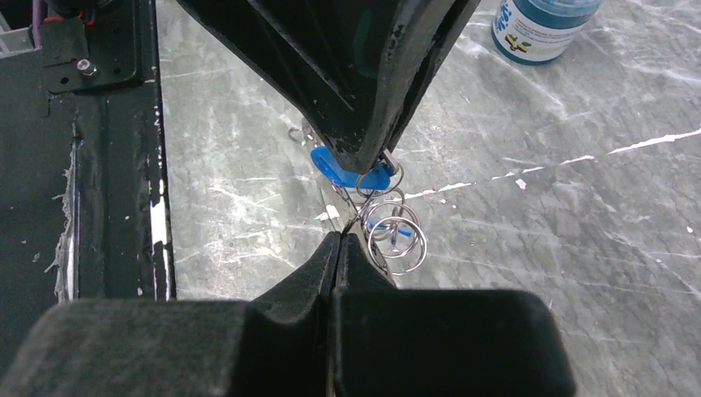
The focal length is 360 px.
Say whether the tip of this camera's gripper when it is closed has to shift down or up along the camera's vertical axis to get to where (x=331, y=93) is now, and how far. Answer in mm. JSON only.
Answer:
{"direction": "up", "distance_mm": 47}

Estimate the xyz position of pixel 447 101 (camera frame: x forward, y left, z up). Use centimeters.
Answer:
(28.5, -7.2, 7.6)

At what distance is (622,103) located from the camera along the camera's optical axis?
0.285 meters

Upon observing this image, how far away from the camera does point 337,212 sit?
0.842ft

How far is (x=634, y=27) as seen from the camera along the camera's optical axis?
0.308m

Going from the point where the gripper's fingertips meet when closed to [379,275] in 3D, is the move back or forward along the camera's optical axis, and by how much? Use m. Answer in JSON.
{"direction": "back", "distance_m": 0.051}

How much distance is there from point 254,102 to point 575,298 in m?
0.273

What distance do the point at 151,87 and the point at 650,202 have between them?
0.392 m

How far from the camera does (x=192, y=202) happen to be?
259mm

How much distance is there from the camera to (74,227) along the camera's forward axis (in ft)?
0.814

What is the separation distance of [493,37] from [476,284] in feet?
0.676

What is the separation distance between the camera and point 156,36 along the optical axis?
0.303 meters

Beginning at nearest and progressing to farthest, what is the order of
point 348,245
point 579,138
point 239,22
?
point 239,22 → point 348,245 → point 579,138

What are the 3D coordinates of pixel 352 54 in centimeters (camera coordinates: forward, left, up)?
(8.1, 0.1, 3.2)

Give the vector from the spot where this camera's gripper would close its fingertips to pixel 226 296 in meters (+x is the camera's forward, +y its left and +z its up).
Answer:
(0.089, 0.081, -0.048)

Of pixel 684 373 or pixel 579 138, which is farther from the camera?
pixel 579 138

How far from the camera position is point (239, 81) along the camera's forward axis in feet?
0.951

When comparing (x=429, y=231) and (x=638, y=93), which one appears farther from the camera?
(x=638, y=93)

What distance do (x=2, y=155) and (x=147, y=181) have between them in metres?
0.112

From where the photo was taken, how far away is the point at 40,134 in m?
0.270

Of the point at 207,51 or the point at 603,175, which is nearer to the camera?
the point at 603,175

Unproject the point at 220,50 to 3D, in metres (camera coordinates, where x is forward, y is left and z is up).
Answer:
(0.299, 0.115, 0.123)

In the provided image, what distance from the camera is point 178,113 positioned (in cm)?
28.1

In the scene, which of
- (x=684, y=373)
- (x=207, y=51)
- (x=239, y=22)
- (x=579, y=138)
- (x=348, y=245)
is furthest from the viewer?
(x=207, y=51)

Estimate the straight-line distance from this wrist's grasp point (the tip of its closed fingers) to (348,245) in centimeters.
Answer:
2.3

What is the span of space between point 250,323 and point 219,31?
77 millimetres

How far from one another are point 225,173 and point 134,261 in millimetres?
86
